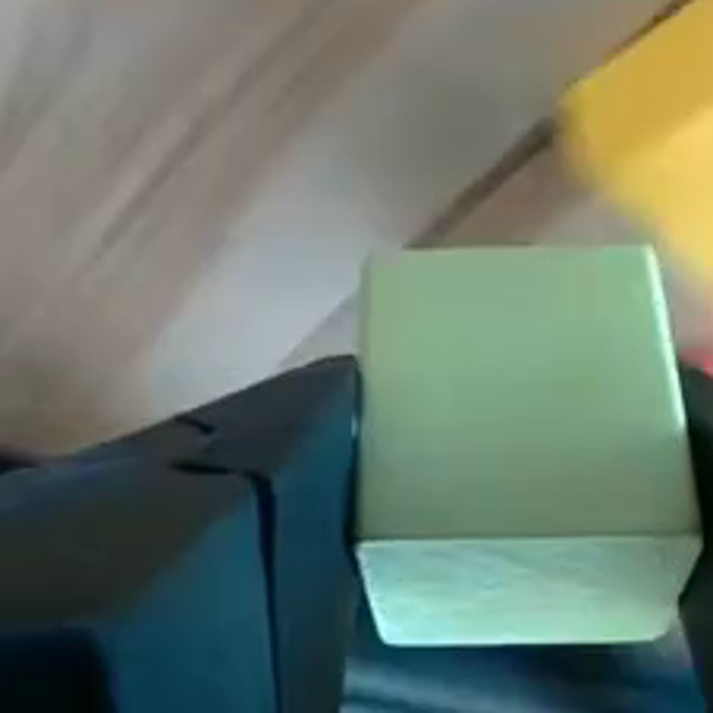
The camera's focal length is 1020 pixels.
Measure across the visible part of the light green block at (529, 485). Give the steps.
Physical span ≈ 4.0 cm
Edges: (529, 249), (529, 645)
Span in pixels = 645 - 249 = 396 px
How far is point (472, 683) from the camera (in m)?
0.192
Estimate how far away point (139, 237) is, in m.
0.127
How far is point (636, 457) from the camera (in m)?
0.091
